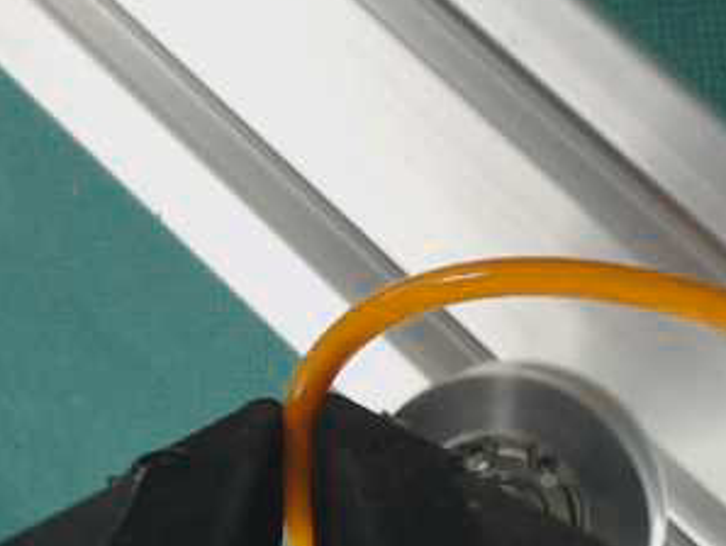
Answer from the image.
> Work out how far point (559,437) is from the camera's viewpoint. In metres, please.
around 0.158 metres
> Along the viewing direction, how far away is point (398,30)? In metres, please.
around 0.206 metres
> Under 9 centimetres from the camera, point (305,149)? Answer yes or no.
no
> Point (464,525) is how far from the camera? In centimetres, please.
around 10.7 centimetres
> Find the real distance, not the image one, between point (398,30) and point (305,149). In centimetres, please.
around 1.9 centimetres
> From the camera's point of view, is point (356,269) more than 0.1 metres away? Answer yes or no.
yes
